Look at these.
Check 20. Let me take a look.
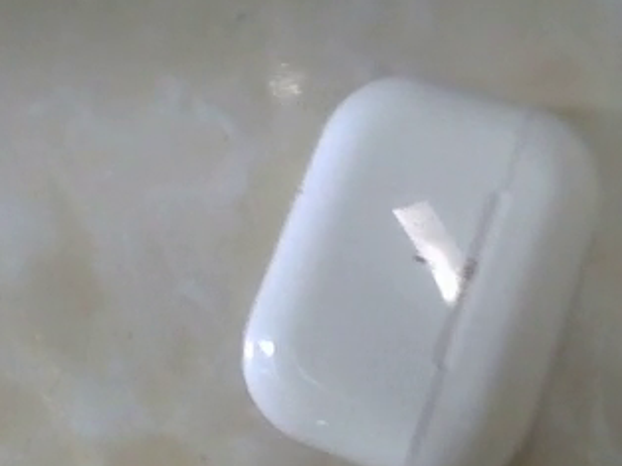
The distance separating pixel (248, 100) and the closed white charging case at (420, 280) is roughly 2 in.
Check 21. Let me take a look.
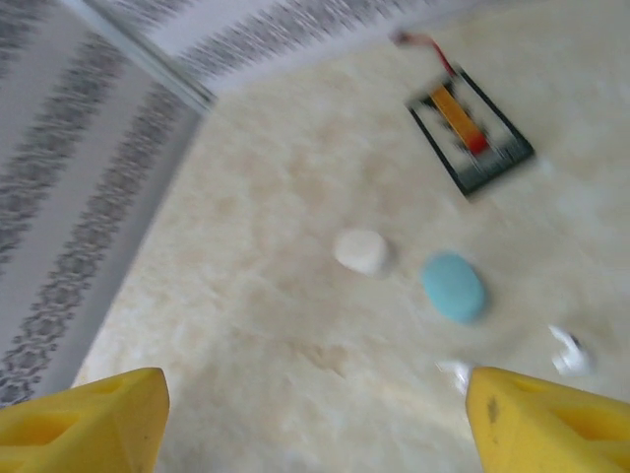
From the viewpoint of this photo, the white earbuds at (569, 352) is 10 in away.
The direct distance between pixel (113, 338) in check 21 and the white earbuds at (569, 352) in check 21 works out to 26 in.
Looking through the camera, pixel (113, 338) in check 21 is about 26 in away.
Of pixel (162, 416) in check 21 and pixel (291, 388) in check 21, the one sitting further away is pixel (291, 388) in check 21.
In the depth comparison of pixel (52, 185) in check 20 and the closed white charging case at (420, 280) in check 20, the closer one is the closed white charging case at (420, 280) in check 20.
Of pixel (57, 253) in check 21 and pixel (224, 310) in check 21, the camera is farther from pixel (57, 253) in check 21.
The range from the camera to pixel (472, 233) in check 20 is 4 in.
